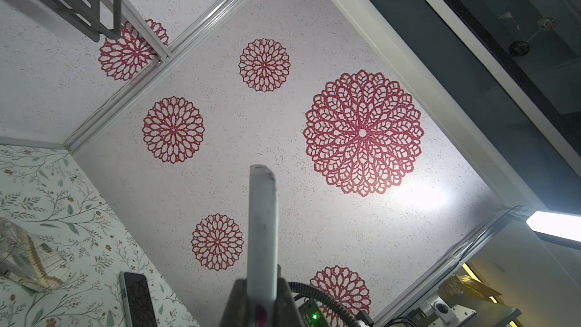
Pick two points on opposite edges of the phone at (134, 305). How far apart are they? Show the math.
Real size ≈ 6.5 cm
Opposite edges: (124, 307), (152, 303)
Apparent size = sqrt((152 - 124)^2 + (307 - 303)^2) = 28 px
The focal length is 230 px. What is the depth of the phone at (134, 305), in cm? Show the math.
Depth = focal length * real size / apparent size = 230 * 6.5 / 28 = 53.4 cm
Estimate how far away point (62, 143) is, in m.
0.712
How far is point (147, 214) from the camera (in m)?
0.741
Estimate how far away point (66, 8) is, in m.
0.358
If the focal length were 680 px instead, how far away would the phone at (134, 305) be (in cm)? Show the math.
Depth = focal length * real size / apparent size = 680 * 6.5 / 28 = 157.9 cm
